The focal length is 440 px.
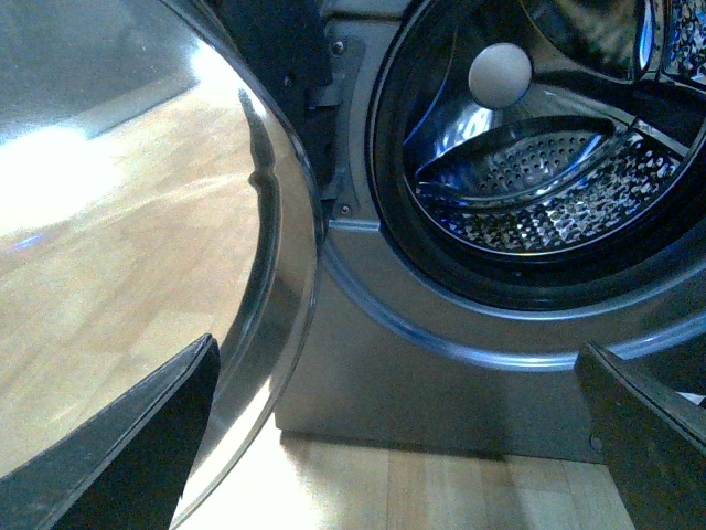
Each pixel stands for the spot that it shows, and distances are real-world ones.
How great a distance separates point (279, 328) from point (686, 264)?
0.424 m

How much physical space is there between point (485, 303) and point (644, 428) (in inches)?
17.55

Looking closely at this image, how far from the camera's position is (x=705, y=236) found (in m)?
0.435

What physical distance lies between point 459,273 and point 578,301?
0.139m

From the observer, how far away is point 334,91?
1.202 ft

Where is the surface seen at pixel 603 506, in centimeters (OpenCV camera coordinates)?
(35.3, 33.0, 61.3)

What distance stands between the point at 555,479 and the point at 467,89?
65.9 centimetres

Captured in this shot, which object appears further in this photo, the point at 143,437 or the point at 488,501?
the point at 488,501

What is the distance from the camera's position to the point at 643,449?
79mm

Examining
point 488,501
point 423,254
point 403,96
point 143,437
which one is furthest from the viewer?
point 488,501

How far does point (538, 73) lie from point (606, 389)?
0.844m

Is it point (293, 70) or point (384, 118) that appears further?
point (384, 118)

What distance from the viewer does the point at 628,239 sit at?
501 mm

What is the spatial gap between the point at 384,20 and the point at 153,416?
1.182 feet

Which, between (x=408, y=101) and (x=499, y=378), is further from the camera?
(x=499, y=378)

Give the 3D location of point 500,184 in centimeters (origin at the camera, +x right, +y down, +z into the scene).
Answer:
(28.5, -16.7, 84.9)

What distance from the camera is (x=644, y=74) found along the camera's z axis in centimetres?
74.8

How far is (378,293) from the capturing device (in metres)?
0.509

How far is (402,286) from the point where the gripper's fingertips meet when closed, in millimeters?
401

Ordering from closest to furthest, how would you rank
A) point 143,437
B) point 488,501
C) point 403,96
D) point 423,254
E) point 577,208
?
point 143,437
point 403,96
point 423,254
point 488,501
point 577,208

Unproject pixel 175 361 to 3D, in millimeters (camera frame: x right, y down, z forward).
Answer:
(-35, 18, 85)

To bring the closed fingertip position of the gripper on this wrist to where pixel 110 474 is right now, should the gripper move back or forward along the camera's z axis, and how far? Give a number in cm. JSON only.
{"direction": "back", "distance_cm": 3.9}

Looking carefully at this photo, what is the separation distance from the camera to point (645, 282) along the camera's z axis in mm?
473

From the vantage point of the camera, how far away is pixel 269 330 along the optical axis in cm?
31.5

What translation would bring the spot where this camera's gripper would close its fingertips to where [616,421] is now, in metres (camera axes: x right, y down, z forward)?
(0.041, 0.011, -0.016)

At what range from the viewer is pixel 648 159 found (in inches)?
28.63

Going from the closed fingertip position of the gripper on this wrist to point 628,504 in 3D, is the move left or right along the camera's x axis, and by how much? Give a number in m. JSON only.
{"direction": "right", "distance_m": 0.043}
